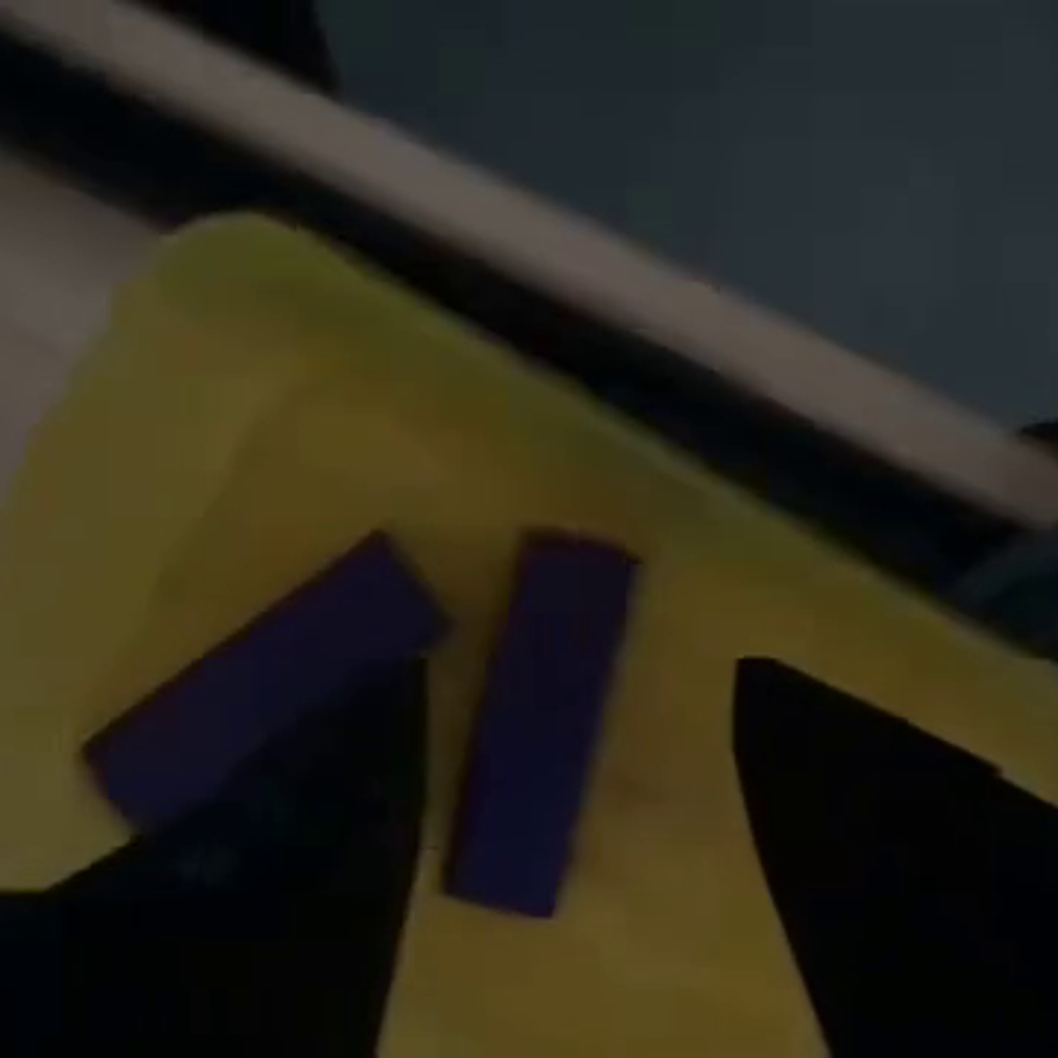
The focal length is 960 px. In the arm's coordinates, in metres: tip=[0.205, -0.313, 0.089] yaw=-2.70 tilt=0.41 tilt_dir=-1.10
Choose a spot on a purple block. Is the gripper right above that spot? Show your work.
Purple block: at (357, 618)
Going straight down, the gripper lands at: (555, 651)
Error right in the picture ≈ -0.039 m
Error up in the picture ≈ 0.005 m
Picture right, in the arm's axes = (cos(yaw), sin(yaw)) = (cos(-2.70), sin(-2.70)) = (-0.904, -0.427)
Picture up, in the arm's axes = (-sin(yaw), cos(yaw)) = (0.427, -0.904)
Move = error right * picture right + error up * picture up = -0.039 * (-0.904, -0.427) + 0.005 * (0.427, -0.904) = (0.037, 0.012) m
Target = tip + move = (0.205, -0.313) + (0.037, 0.012) = (0.242, -0.301) m
Length of the move = sqrt(0.037^2 + 0.012^2) = 0.039 m
Lined up (within 0.02 m)? 0.039 >= 0.02, so no
